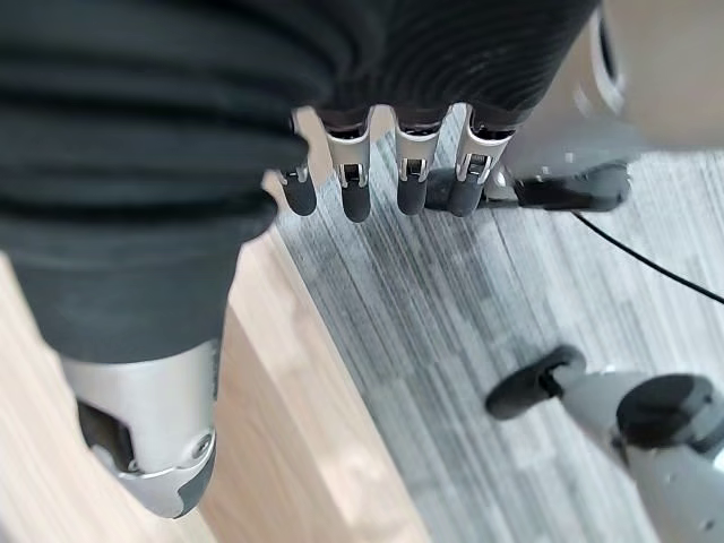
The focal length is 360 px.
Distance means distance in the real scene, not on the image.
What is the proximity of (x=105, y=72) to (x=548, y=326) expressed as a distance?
68.4 cm

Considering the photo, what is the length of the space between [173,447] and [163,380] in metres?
0.018

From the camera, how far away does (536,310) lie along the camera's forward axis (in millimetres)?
604

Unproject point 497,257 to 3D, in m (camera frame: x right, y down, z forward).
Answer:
(0.255, -0.052, 0.595)

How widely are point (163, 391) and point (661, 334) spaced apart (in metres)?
0.787

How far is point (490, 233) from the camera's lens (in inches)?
23.27

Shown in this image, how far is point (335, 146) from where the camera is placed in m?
0.138

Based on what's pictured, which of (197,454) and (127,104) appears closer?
(127,104)

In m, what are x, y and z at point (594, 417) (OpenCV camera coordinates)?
(0.322, 0.167, 0.458)

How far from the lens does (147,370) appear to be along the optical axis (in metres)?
0.060

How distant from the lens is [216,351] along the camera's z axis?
2.91 inches

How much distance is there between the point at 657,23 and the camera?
0.150 m

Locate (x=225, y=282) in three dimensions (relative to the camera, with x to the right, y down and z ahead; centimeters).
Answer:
(-2.2, -0.1, 6.6)

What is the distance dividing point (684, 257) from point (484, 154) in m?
0.696

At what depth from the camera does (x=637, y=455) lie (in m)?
0.345

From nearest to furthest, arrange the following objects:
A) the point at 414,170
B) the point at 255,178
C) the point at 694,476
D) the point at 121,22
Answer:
the point at 121,22, the point at 255,178, the point at 414,170, the point at 694,476

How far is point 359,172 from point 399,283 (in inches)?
17.98

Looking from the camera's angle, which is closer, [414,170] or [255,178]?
[255,178]

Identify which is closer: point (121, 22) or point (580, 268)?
point (121, 22)

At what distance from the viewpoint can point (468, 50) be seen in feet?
0.215

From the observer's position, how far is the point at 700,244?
1.928ft

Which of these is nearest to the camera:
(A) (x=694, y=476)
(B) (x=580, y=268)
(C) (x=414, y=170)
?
(C) (x=414, y=170)

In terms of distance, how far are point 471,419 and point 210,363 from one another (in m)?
0.640
